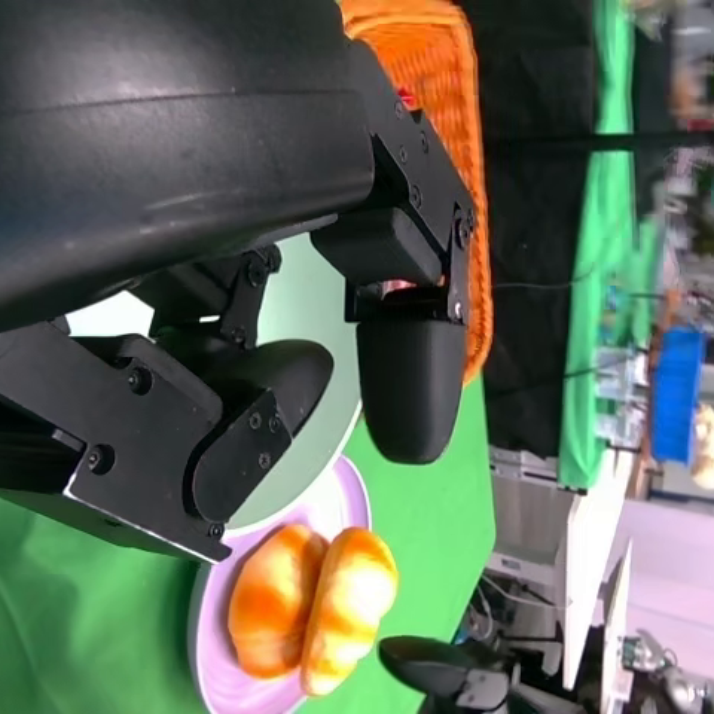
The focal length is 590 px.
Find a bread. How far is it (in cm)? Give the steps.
Pixel: (274, 594)
Edges: (254, 675), (290, 525)
Size in pixels = √((290 − 254)² + (675 − 525)²) = 154 px
True size ≈ 10.1 cm
Depth = focal length × true size / size in pixels = 590 × 10.1 / 154 = 38.7 cm
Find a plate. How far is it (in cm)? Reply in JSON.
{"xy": [333, 506], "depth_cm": 48.1}
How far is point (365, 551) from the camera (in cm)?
40.2
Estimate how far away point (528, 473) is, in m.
1.236
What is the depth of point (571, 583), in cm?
138.6
